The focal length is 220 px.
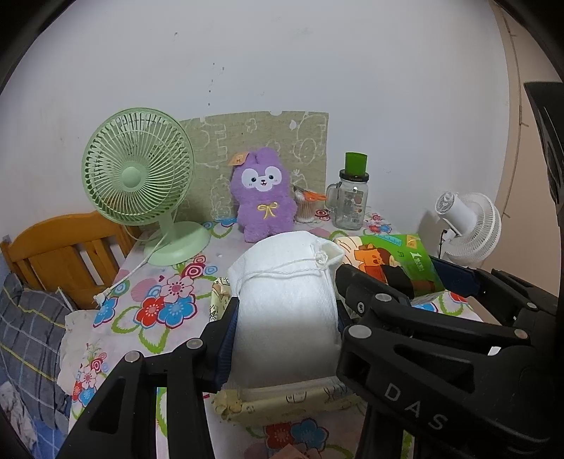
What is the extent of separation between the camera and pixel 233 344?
0.090m

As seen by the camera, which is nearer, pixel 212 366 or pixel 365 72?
pixel 212 366

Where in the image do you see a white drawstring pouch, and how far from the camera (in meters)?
(286, 300), 0.100 meters

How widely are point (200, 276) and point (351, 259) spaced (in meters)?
0.338

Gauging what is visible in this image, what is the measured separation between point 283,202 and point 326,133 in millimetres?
235

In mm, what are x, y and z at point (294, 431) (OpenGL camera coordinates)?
(11, -201, -173)

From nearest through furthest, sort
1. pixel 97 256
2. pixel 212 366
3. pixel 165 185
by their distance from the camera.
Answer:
pixel 212 366, pixel 165 185, pixel 97 256

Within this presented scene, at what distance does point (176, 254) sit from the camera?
0.426 m

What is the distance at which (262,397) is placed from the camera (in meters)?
0.134

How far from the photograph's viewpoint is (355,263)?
123 mm

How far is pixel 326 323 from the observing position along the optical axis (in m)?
0.093

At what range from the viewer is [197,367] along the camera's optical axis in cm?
6.5

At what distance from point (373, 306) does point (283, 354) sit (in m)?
0.044

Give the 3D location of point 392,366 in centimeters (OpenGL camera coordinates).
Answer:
(3.0, -3.3, -4.8)

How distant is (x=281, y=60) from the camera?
0.384 m

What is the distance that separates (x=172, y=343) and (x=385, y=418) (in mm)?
307

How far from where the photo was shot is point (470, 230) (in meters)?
0.550

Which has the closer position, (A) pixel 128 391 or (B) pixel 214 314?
(A) pixel 128 391
